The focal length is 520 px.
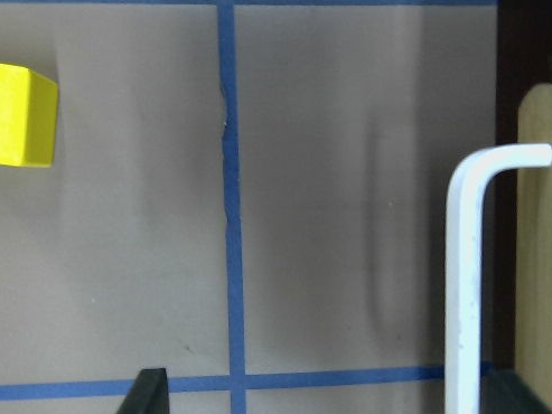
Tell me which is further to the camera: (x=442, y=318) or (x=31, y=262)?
(x=442, y=318)

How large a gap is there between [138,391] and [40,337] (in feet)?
0.782

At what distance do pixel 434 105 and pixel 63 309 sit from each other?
27.0 cm

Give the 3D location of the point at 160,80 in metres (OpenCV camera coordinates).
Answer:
(-0.070, -0.078, 0.321)

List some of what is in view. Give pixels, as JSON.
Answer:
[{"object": "white bent rod", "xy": [466, 304]}]

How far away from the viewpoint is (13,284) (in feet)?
1.074

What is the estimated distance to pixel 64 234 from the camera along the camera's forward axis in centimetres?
32.6

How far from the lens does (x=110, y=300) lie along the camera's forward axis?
33.3 centimetres

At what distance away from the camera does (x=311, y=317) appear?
343 millimetres

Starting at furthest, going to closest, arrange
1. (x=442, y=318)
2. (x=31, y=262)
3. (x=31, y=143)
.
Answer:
(x=442, y=318) → (x=31, y=262) → (x=31, y=143)

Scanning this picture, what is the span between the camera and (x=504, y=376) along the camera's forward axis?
0.132m

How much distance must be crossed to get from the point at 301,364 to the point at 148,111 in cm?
19.0

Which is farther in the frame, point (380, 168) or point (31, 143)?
point (380, 168)

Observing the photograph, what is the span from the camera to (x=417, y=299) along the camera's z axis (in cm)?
34.7

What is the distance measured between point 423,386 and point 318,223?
0.135m

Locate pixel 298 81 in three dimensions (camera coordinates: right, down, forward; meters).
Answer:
(0.014, -0.079, 0.328)

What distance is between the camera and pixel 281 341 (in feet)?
1.126

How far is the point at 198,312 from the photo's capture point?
1.109ft
